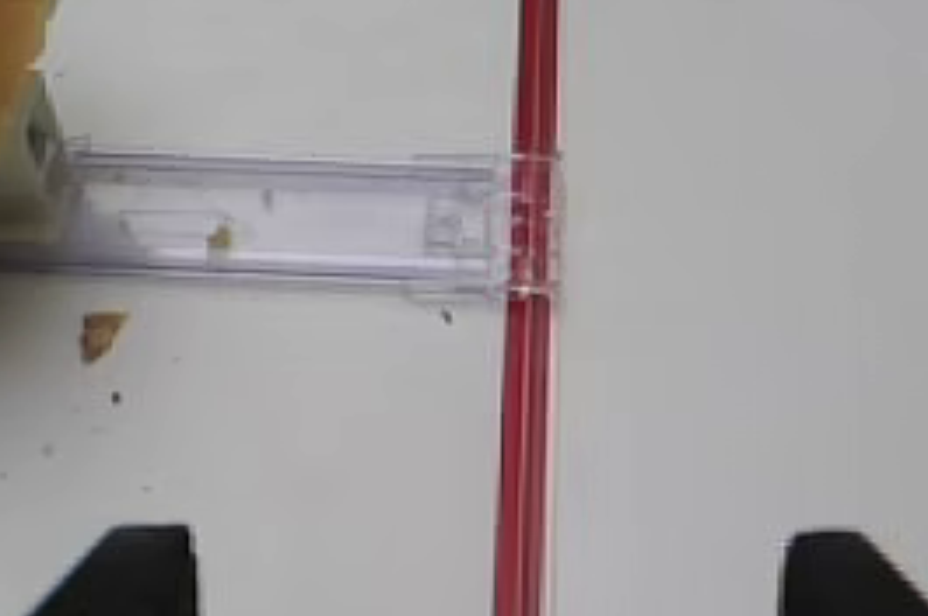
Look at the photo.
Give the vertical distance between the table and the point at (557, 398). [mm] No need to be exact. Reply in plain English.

Its height is 0 mm.

